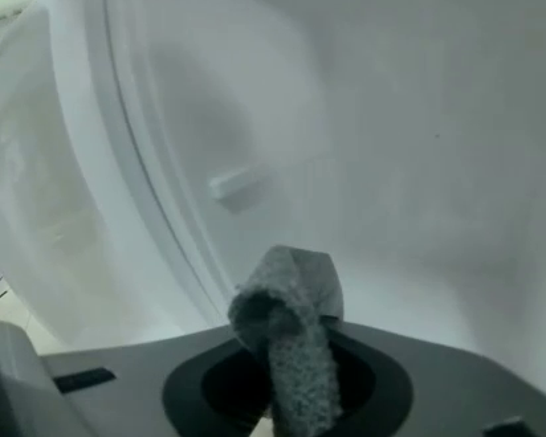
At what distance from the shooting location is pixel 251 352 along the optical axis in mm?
71

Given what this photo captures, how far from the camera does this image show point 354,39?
4.56 inches

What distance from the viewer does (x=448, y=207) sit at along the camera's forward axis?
124 millimetres

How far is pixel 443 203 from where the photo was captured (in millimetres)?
126

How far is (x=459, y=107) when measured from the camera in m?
0.096

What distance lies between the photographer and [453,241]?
129mm

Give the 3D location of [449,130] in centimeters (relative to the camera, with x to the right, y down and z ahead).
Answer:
(12.7, -6.5, 10.6)

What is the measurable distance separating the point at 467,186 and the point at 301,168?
14.1cm

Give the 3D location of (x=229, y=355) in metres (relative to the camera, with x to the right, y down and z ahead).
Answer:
(-0.017, 0.050, 0.065)

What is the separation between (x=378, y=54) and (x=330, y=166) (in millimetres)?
99

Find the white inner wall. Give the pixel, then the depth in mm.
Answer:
[426, 145], 121 mm

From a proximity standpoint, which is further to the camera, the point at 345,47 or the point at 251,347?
the point at 345,47

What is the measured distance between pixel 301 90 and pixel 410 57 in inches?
3.58

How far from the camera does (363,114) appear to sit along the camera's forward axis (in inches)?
5.45

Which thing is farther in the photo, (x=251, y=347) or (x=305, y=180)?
(x=305, y=180)

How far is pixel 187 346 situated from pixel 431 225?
185 mm

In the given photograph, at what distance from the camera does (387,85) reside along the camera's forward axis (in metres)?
0.120

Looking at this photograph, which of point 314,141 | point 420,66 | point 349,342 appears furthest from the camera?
point 314,141

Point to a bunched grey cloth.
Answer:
(296, 326)
